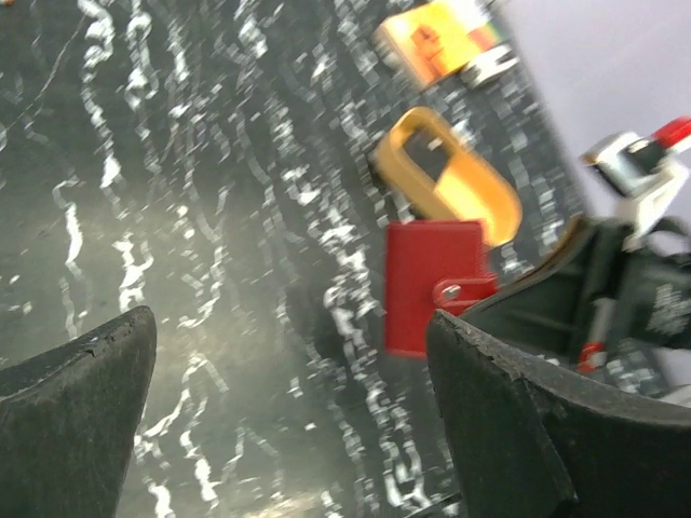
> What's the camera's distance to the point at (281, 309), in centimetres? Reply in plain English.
The depth of the point at (281, 309) is 41.9 centimetres.
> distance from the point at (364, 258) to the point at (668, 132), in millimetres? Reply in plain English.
The Euclidean distance from the point at (364, 258) to the point at (668, 132) measures 269 millimetres.
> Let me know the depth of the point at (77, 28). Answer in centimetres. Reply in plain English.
The point at (77, 28) lies at roughly 41.3 centimetres from the camera.
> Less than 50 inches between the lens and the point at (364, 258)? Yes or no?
Yes.
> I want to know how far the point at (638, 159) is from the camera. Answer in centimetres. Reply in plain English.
The point at (638, 159) has a depth from the camera of 32.2 centimetres.
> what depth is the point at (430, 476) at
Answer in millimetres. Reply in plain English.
The camera is separated from the point at (430, 476) by 438 millimetres.
